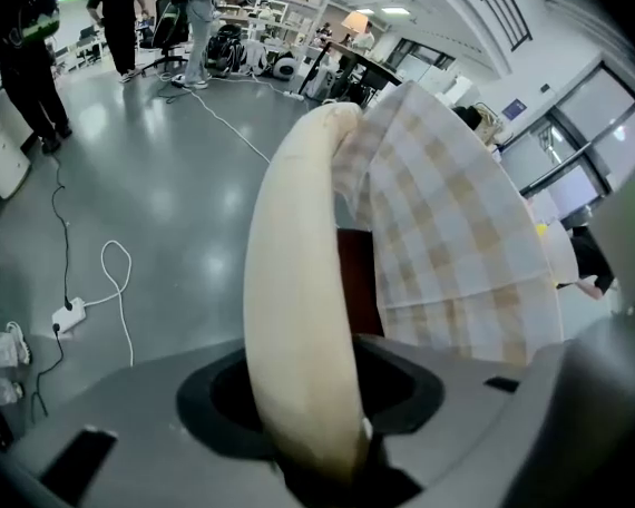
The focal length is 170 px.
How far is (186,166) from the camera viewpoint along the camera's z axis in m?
0.73

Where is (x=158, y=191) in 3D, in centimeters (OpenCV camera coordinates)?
(-80.0, -32.0, 62.2)

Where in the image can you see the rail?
(298, 269)

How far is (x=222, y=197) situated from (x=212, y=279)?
1.375 feet

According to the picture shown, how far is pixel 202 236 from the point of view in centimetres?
65.3

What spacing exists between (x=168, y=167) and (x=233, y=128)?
55.8 cm

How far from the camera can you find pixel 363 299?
1.181ft

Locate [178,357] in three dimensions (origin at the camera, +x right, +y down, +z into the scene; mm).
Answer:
(-503, 381, 447)

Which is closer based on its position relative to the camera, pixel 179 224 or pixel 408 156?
pixel 408 156

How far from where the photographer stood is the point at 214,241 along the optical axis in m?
0.67

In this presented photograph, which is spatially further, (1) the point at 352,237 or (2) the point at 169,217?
(2) the point at 169,217

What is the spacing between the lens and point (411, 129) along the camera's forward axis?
0.24 meters

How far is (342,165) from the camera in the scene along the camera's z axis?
1.412 feet

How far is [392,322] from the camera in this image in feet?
1.03

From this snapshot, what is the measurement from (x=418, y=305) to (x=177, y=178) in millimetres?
1118

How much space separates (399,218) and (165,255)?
83.5 centimetres

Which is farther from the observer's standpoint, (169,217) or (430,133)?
(169,217)

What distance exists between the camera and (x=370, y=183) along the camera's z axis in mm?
354
